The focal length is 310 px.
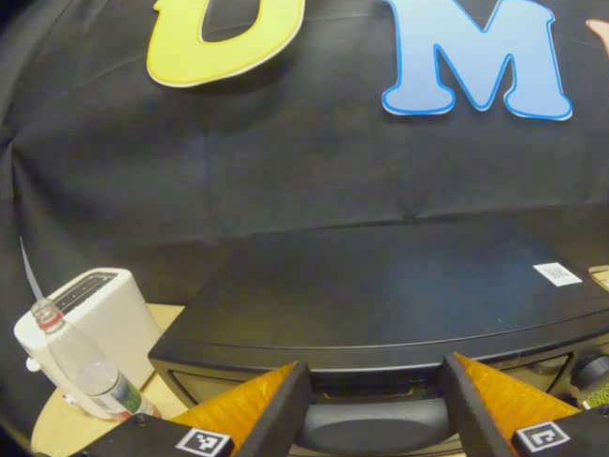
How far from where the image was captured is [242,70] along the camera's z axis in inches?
15.65

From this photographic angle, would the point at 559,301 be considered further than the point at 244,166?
No

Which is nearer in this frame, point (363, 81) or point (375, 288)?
point (375, 288)

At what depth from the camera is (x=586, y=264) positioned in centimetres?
41.2

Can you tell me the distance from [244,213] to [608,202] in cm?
69.3

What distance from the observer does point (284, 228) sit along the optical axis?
488 mm

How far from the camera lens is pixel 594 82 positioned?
11.29 inches

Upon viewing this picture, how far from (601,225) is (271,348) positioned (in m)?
0.643

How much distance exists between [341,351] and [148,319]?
377 mm

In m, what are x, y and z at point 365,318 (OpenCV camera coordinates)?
(0.037, 0.066, 0.180)

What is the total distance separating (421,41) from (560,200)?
392mm

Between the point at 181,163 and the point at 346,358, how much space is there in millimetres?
449

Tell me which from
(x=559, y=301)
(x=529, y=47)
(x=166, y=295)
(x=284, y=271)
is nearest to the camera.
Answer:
(x=559, y=301)

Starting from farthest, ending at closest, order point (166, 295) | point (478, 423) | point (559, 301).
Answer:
point (166, 295) > point (559, 301) > point (478, 423)

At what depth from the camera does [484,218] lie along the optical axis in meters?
0.424

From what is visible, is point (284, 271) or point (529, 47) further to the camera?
point (529, 47)

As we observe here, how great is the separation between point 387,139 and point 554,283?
1.061 feet

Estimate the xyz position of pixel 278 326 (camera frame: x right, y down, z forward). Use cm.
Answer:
(-1.9, 7.2, 18.7)

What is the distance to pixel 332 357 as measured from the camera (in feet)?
0.491

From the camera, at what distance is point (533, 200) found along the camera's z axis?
39.4 cm

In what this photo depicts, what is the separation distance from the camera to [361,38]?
368 mm

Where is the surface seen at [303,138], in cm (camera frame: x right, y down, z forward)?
(-0.6, -15.3, 43.2)

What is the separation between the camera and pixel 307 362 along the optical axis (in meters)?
0.145
